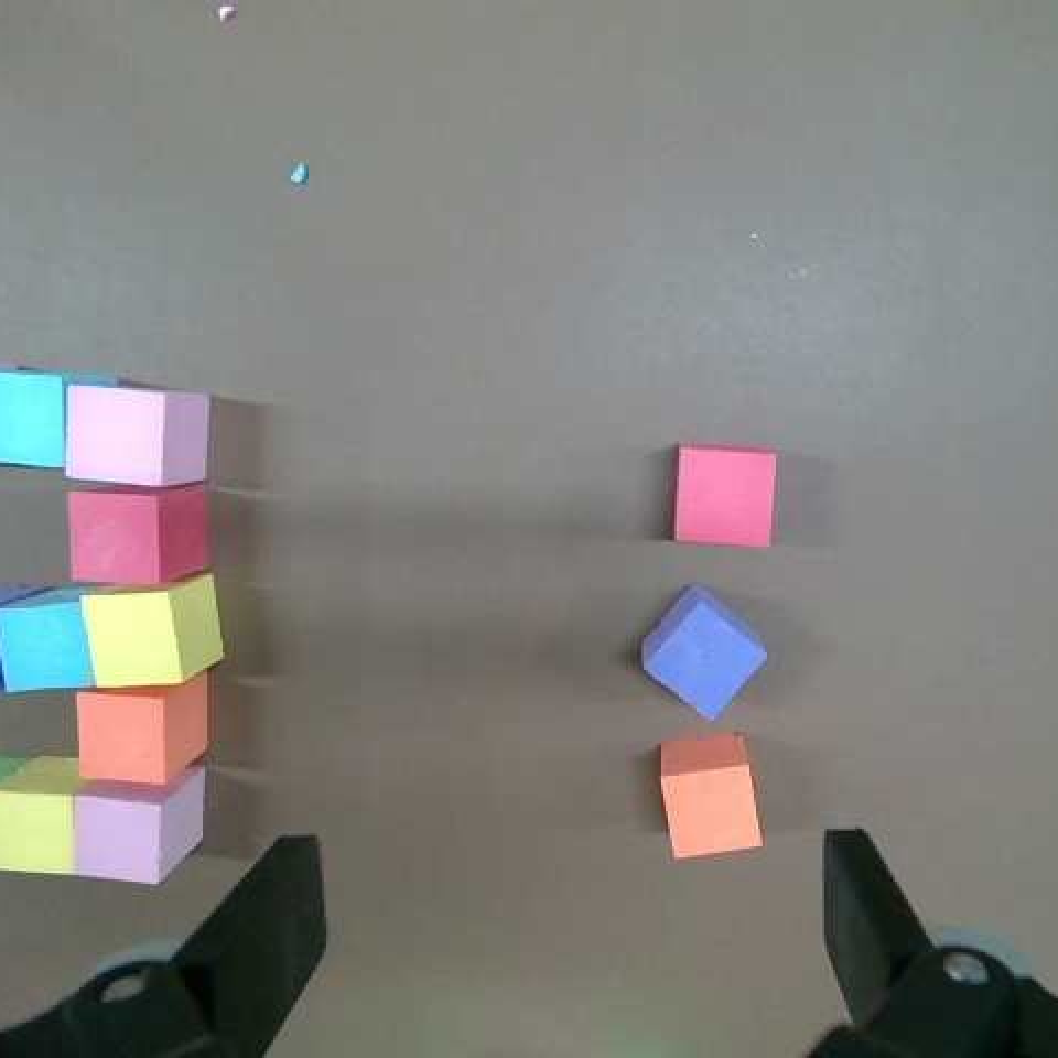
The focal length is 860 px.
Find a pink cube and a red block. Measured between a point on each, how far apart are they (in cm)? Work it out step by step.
Pink cube: pixel (137, 827), depth ≈ 57.4 cm
Red block: pixel (133, 534), depth ≈ 54.1 cm
Offset in the image plane ≈ 20.0 cm
Depth offset = 57.4 - 54.1 = 3.3 cm
Distance = sqrt(offset in the image plane^2 + depth offset^2) = sqrt(20.0^2 + 3.3^2) = 20.3 cm
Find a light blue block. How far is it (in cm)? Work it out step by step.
Location: (702, 651)
Edge pixels: (662, 619), (742, 684)
Span in pixels = sqrt((742 - 662)^2 + (684 - 619)^2) = 103 px
Actual span ≈ 6.8 cm
Distance = focal length * actual span / span in pixels = 860 * 6.8 / 103 = 56.8 cm
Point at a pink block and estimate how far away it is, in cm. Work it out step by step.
Location: (726, 483)
Edge pixels: (676, 492), (771, 498)
Span in pixels = sqrt((771 - 676)^2 + (498 - 492)^2) = 95 px
Actual span ≈ 5.9 cm
Distance = focal length * actual span / span in pixels = 860 * 5.9 / 95 = 53.4 cm
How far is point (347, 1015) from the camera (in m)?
0.666
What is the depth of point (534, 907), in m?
0.646
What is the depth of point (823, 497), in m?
0.590
